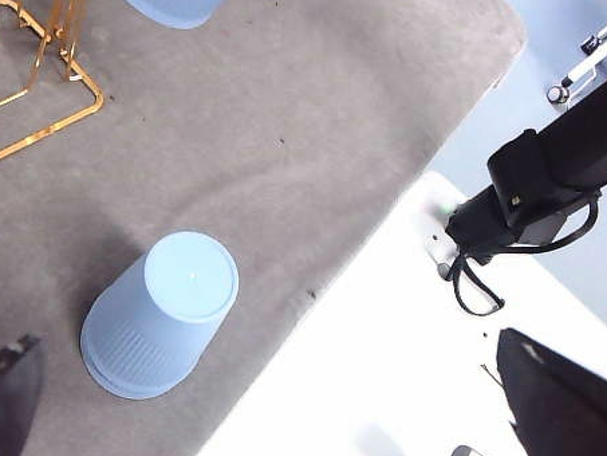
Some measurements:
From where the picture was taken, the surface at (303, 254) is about 21.7 in away.
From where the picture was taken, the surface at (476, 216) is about 24.0 in away.
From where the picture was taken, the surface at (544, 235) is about 23.0 in away.
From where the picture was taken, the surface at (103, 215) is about 18.8 in away.
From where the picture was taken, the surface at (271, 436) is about 18.3 in away.
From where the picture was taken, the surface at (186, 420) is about 17.3 in away.
